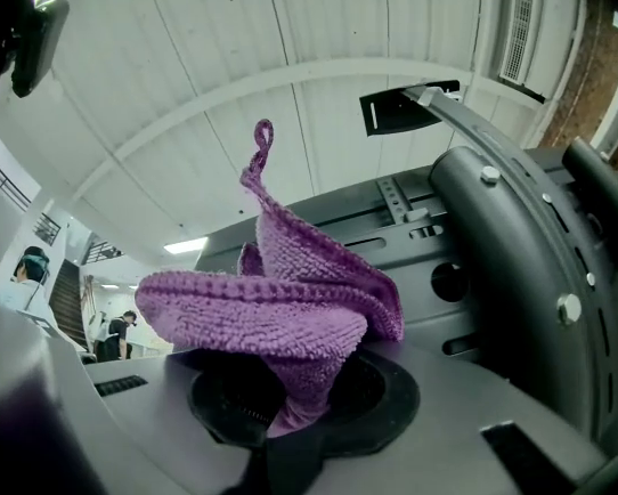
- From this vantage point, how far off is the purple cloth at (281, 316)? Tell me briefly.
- The range from the camera to the purple cloth at (281, 316) is 0.060 meters.
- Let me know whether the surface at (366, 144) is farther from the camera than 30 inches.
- Yes.
